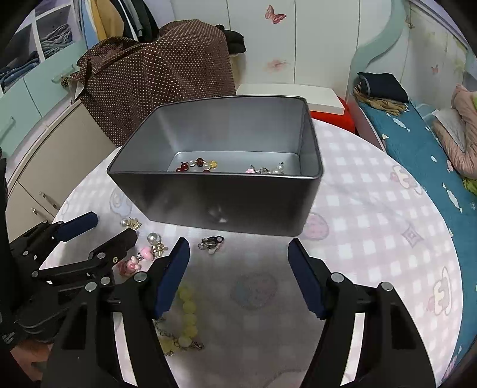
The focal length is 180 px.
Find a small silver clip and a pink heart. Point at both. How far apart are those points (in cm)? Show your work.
Small silver clip: at (211, 242), depth ≈ 13.9 cm
Pink heart: at (146, 254), depth ≈ 13.3 cm
Offset across the image ≈ 5.5 cm
Depth offset = 13.9 - 13.3 = 0.6 cm
Straight-line distance = sqrt(offset across the image^2 + depth offset^2) = sqrt(5.5^2 + 0.6^2) = 5.5 cm
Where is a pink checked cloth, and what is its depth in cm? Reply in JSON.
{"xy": [373, 239], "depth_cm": 12.2}
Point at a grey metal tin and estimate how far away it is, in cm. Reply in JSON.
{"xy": [227, 206], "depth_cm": 11.3}
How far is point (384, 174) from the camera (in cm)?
15.8
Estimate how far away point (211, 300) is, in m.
0.115
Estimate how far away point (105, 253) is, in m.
0.104
